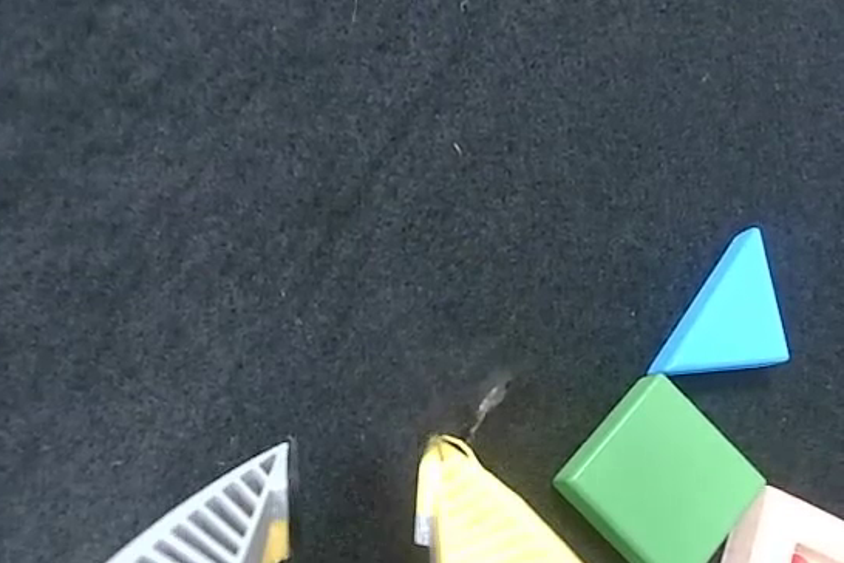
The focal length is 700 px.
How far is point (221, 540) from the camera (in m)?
0.10
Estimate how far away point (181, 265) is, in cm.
15.1
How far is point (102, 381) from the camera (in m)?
0.14
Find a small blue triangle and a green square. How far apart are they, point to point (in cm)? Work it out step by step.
Small blue triangle: at (728, 330), depth ~ 16.2 cm
Green square: at (656, 480), depth ~ 15.1 cm
Gap in the image plane ~ 3.9 cm
Depth gap = 16.2 - 15.1 = 1.1 cm
Distance = sqrt(gap in the image plane**2 + depth gap**2) = sqrt(3.9**2 + 1.1**2) = 4.1 cm
